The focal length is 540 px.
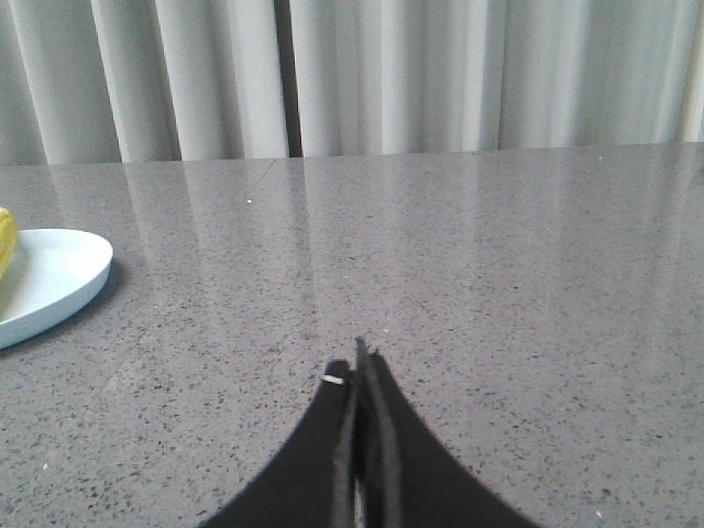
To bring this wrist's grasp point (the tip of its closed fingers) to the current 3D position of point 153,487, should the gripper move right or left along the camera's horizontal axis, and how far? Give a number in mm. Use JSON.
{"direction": "left", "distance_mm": 82}

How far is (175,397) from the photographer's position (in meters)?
0.274

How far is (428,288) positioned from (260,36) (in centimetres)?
48.3

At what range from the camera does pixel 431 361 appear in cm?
29.2

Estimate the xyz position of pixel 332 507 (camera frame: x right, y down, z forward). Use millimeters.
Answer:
(-2, 30, 64)

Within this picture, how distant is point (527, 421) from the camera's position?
246 mm

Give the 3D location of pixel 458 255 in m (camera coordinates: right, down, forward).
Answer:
(0.085, 0.003, 0.418)

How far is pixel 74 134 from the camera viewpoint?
77.6cm

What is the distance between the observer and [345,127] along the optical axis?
0.762 metres

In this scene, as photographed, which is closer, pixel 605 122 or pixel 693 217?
pixel 693 217

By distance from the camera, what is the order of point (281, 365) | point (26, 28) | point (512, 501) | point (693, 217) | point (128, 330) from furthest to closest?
point (26, 28), point (693, 217), point (128, 330), point (281, 365), point (512, 501)

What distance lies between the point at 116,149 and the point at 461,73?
504 millimetres

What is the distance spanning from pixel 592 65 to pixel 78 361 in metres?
0.683

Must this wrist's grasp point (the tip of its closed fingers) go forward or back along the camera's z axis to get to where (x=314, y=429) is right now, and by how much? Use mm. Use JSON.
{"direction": "back", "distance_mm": 32}

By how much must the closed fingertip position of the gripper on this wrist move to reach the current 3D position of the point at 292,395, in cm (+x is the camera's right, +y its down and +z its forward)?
(-3.1, 4.0, 15.4)

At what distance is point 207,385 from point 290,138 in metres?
0.541

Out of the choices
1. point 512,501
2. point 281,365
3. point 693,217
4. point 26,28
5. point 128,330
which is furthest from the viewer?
point 26,28

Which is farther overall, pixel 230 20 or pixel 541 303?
pixel 230 20

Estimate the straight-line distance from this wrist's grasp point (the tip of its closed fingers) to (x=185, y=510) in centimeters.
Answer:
13.3

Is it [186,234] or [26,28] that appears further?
[26,28]

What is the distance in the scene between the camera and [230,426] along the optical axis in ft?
0.827

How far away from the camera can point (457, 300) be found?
1.155ft

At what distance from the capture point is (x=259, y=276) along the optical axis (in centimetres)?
40.0

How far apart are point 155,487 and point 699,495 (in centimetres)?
21.1

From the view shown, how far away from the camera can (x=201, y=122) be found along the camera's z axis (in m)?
0.764

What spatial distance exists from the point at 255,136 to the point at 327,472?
2.386 ft

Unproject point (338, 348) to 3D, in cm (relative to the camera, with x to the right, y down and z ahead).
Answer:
(-0.6, 5.5, 30.7)
